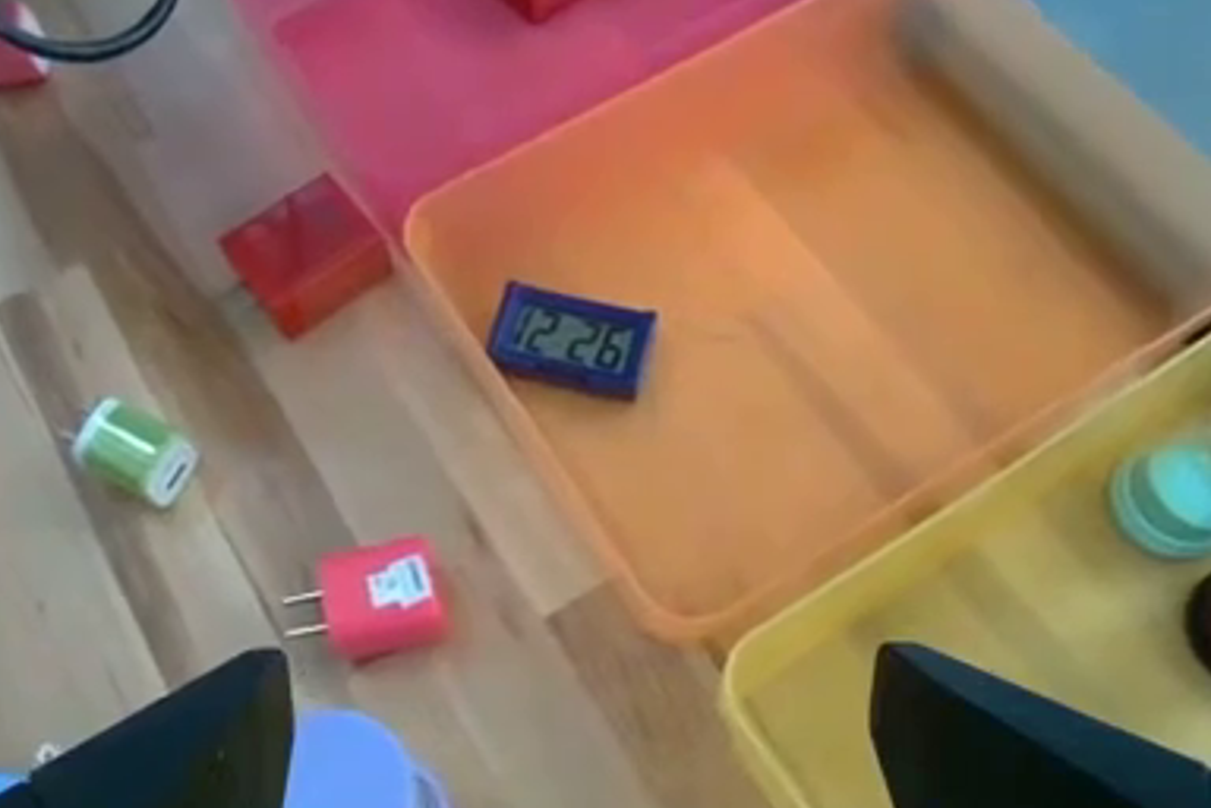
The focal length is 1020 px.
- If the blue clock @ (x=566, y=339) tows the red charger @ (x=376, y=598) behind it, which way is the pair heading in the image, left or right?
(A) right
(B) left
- (A)
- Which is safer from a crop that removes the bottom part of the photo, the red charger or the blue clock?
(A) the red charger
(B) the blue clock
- (B)
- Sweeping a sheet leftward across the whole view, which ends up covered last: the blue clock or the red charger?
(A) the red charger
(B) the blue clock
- (A)
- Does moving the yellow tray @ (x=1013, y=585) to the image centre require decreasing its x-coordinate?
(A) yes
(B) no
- (A)
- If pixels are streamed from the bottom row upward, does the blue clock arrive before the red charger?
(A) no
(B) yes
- (A)
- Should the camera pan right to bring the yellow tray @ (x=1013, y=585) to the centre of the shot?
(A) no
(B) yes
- (B)
